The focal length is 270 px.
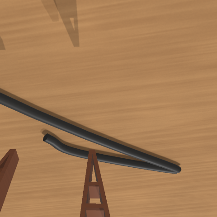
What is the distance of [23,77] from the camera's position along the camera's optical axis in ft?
0.482

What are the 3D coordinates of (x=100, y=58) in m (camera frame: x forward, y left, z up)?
(0.138, 0.004, 0.025)

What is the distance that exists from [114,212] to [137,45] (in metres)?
0.205

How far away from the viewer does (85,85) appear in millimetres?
151

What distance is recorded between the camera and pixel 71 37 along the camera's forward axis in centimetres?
12.9

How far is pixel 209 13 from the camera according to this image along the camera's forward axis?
0.392ft

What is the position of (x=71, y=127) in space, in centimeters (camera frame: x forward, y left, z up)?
(17.2, 2.3, -1.2)

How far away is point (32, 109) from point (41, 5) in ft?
0.211

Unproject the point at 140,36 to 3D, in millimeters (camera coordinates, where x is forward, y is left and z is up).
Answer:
(128, -15, 34)

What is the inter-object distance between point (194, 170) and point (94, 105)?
111 mm

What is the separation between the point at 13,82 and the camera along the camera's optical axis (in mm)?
149

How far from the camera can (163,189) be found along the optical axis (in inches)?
9.68

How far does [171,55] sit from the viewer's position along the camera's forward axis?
0.136 metres

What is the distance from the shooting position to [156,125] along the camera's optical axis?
177mm

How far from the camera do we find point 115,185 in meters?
0.239
